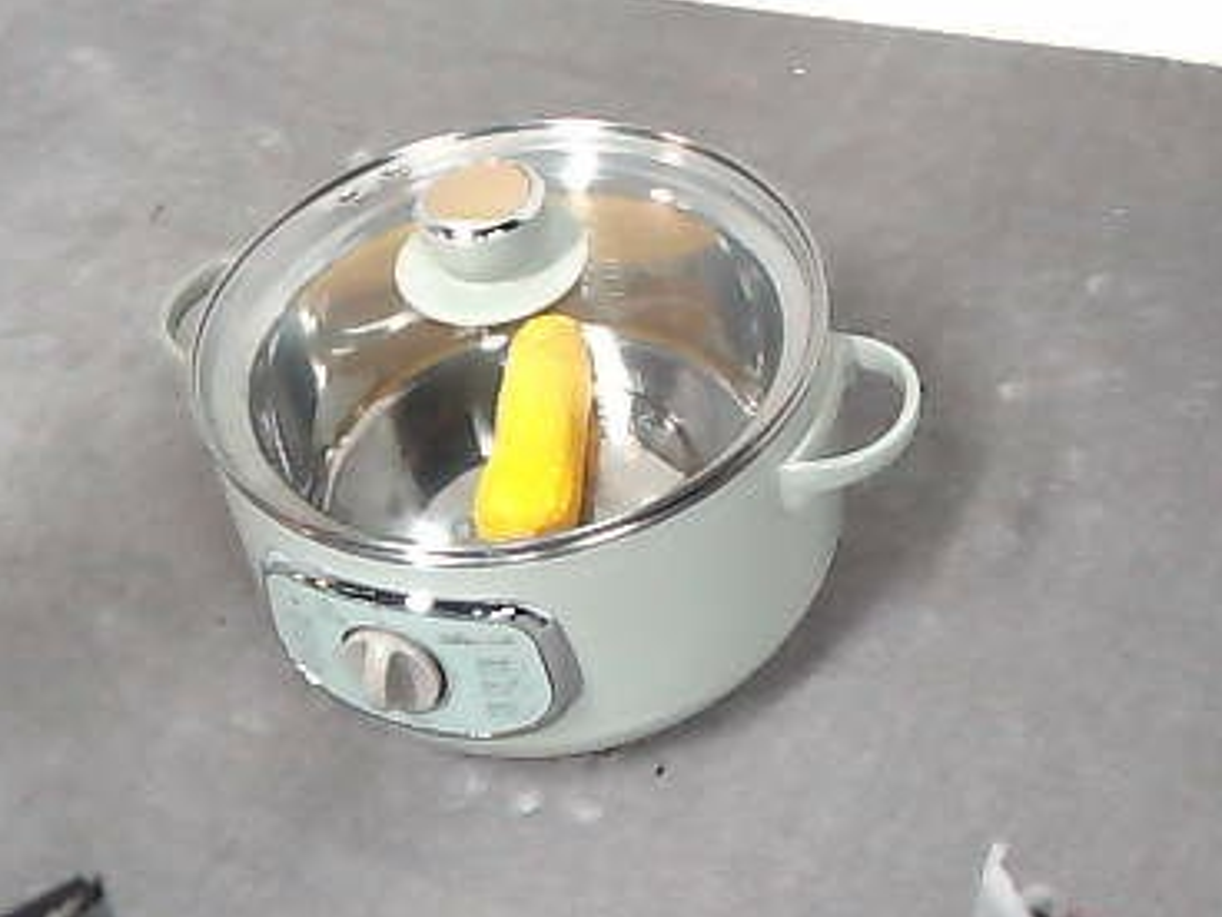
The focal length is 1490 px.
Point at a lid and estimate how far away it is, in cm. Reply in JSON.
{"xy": [632, 250], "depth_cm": 60.4}
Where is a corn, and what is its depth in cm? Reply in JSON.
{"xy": [536, 423], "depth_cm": 59.9}
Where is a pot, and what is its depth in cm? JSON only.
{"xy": [632, 632], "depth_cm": 52.0}
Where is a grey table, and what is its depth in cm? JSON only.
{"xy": [1210, 666], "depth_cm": 58.1}
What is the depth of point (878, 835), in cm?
55.8
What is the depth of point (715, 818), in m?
0.57
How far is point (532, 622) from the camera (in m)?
0.51
